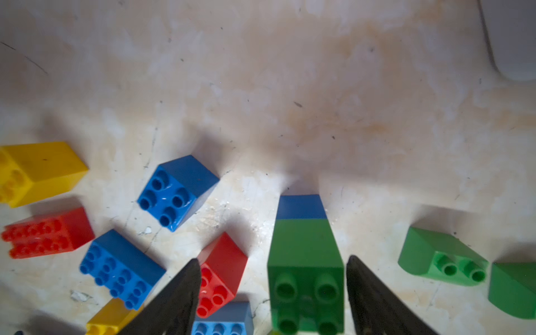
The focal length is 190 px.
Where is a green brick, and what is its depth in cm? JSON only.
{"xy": [304, 251], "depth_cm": 8.2}
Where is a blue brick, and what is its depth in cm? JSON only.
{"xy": [300, 207], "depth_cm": 12.5}
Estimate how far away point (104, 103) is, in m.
0.156
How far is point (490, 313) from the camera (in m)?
0.151
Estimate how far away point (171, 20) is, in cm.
13.8
